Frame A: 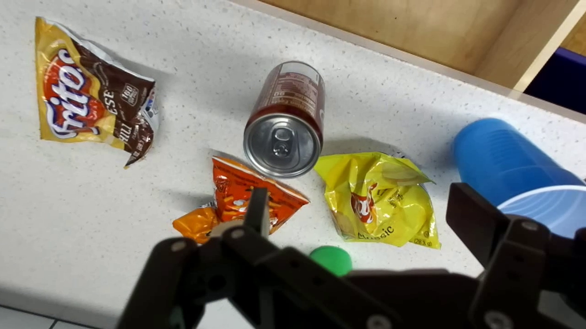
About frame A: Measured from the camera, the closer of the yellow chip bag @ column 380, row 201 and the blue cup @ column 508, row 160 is the blue cup.
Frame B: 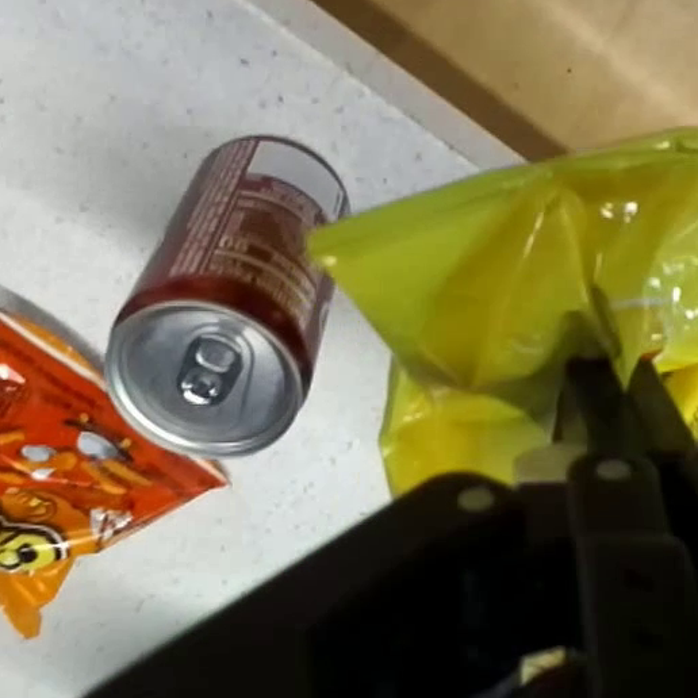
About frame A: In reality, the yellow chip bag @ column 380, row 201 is 0.11 m wide.
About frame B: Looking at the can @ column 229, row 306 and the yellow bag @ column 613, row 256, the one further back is the can.
